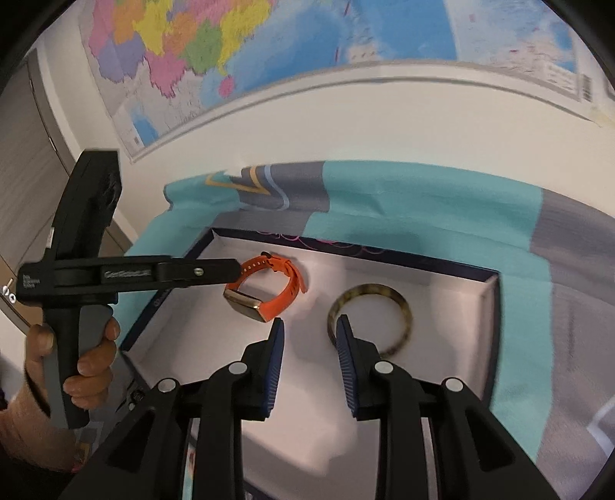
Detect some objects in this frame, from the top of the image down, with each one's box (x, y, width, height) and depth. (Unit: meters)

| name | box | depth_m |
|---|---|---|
| white shallow box | [126, 232, 373, 268] | 0.118 |
| orange smart band | [224, 252, 83, 70] | 0.176 |

